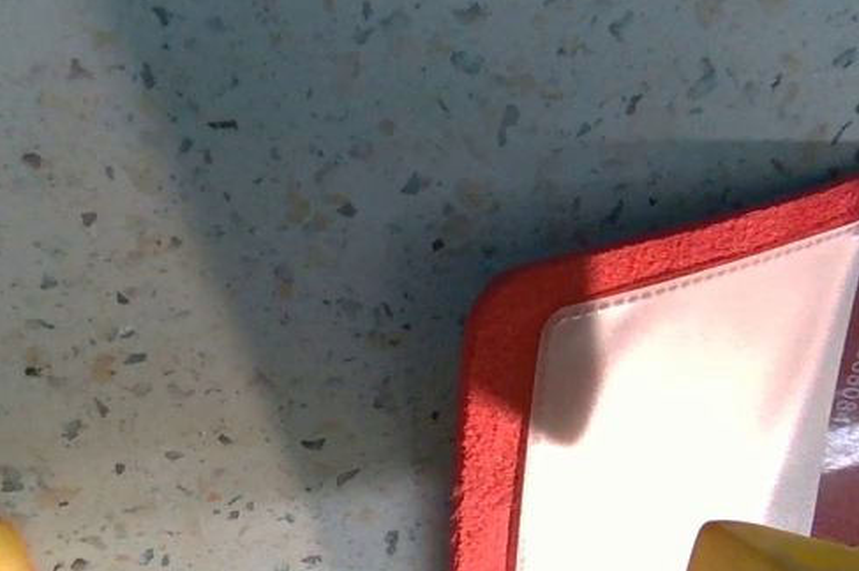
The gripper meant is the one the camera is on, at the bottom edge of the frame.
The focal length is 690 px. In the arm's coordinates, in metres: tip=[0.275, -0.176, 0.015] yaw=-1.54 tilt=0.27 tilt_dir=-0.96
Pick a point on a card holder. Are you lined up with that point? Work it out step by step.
Card holder: at (651, 397)
Going straight down, the gripper lands at: (335, 523)
Error right in the image: about 0.047 m
Error up in the image: about 0.017 m
Image right, in the arm's axes = (cos(yaw), sin(yaw)) = (cos(-1.54), sin(-1.54)) = (0.031, -1.000)
Image up, in the arm's axes = (-sin(yaw), cos(yaw)) = (1.000, 0.031)
Move = error right * image right + error up * image up = 0.047 * (0.031, -1.000) + 0.017 * (1.000, 0.031) = (0.018, -0.046) m
Goal = tip + move = (0.275, -0.176) + (0.018, -0.046) = (0.293, -0.222) m
Length of the move = sqrt(0.018^2 + (-0.046)^2) = 0.049 m
Lined up (within 0.02 m)? 0.049 >= 0.02, so no
